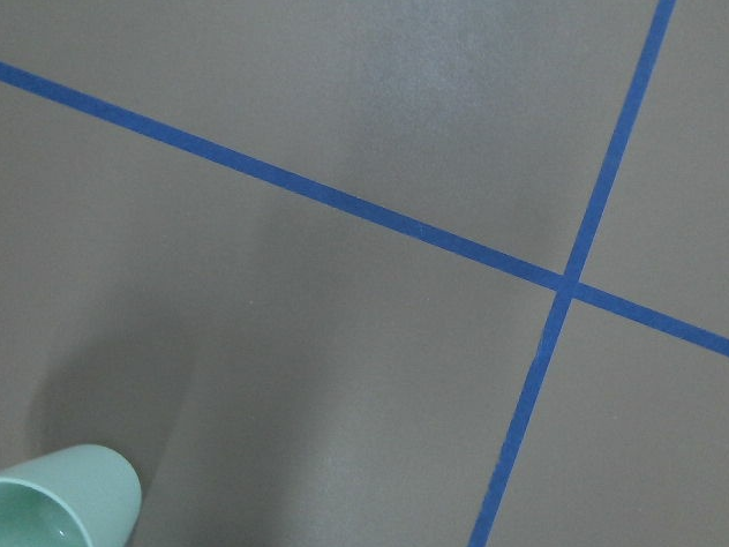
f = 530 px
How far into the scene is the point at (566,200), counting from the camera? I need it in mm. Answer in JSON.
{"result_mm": 346}
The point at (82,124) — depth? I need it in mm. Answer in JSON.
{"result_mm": 332}
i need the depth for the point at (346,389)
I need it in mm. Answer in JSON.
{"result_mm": 331}
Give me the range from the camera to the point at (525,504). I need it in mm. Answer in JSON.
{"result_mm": 333}
